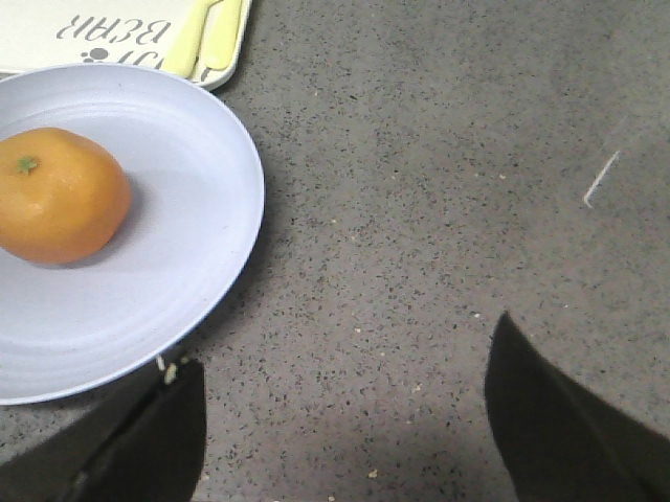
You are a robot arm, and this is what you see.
Q1. Would a person facing the camera need to reach to their left to get the orange at column 58, row 196?
A1. no

Q2. Is a rightward sweep from the image centre the one that risks meeting the plate at column 200, row 240?
A2. no

